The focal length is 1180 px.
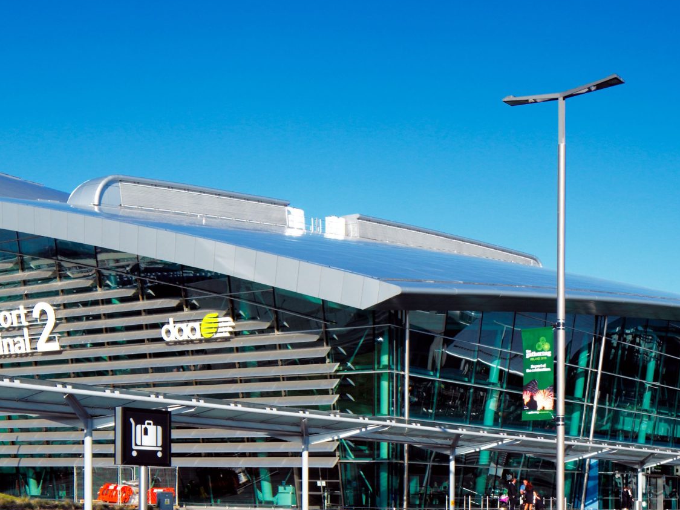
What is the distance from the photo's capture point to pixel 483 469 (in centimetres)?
5714

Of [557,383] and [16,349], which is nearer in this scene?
[557,383]

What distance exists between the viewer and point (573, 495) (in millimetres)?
61362

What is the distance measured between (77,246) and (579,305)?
83.9 ft

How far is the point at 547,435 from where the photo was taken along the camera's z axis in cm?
5697

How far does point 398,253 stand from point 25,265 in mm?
20361

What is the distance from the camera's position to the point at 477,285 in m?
55.5

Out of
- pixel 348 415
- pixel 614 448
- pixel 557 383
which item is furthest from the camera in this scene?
pixel 614 448

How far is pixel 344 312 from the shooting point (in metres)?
54.2

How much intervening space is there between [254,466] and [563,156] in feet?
104

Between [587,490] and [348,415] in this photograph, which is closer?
[348,415]

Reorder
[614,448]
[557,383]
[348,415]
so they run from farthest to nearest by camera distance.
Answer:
[614,448]
[348,415]
[557,383]

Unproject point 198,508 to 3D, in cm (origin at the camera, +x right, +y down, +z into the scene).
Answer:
(-634, 1150, 5424)

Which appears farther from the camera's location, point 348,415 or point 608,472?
point 608,472

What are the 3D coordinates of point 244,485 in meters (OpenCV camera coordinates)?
(-4.36, 10.71, 55.34)

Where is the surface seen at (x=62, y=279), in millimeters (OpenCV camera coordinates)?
(-14170, 1333, 63177)

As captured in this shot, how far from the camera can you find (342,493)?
53075mm

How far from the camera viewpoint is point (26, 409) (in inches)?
1682

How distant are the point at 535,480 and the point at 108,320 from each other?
2319 centimetres

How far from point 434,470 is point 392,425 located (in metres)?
8.15

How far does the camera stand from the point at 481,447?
178ft

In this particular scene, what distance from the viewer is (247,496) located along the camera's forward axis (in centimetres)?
5530

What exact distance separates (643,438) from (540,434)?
1075 cm
